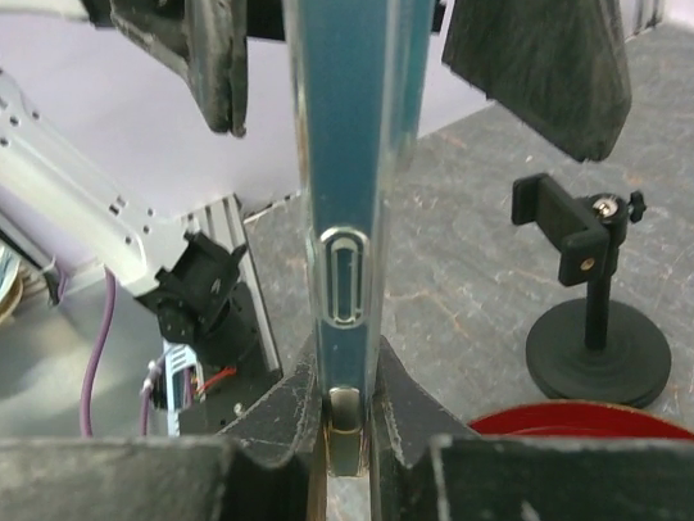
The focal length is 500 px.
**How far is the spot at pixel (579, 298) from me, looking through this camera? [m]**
Depth: 0.448 m.

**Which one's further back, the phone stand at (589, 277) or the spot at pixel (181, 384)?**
My answer is the spot at pixel (181, 384).

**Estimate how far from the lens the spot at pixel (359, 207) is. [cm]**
About 6.4 cm.

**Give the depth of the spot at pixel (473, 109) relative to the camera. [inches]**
Roughly 32.5 in from the viewpoint.

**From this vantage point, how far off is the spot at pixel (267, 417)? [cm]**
About 8.6 cm.

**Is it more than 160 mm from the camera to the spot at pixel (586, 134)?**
no

